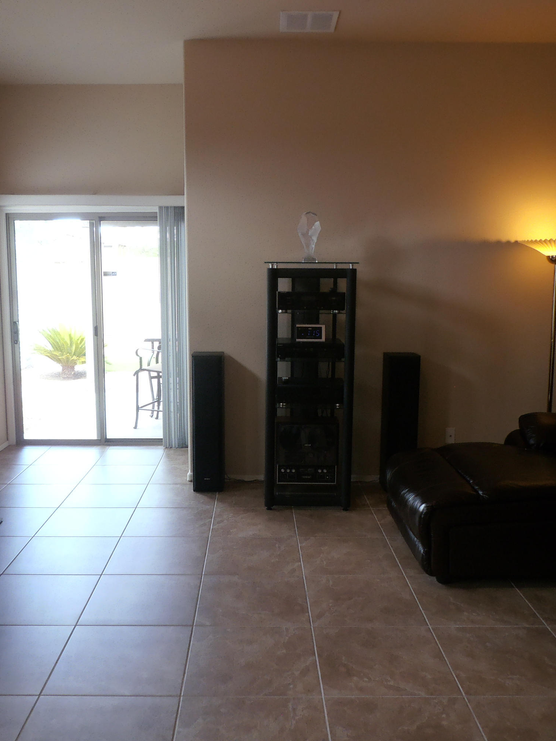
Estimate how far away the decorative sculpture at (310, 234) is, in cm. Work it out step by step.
Edge pixels: (309, 211), (309, 262)
Actual size ~ 32.3 cm
Apparent size = 262 - 211 = 51 px
Focal length ~ 690 px
Depth = focal length * actual size / apparent size = 690 * 32.3 / 51 = 437.0 cm
